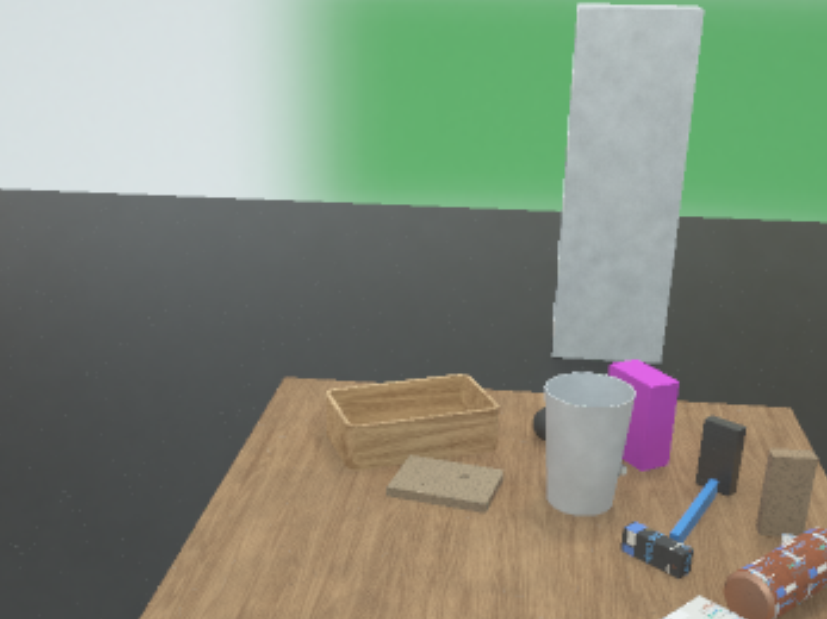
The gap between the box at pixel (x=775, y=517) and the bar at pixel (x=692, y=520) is 6 centimetres.
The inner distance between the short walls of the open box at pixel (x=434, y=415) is 18 centimetres.
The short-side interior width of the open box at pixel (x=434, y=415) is 11 centimetres.
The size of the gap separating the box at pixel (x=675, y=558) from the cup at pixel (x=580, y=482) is 6 centimetres.
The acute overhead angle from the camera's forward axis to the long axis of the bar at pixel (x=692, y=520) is 30 degrees.
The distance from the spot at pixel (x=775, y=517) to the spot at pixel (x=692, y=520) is 8 centimetres.
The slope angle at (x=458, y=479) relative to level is 0 degrees.
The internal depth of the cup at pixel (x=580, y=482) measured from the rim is 13 centimetres.
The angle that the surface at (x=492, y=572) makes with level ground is 0 degrees.
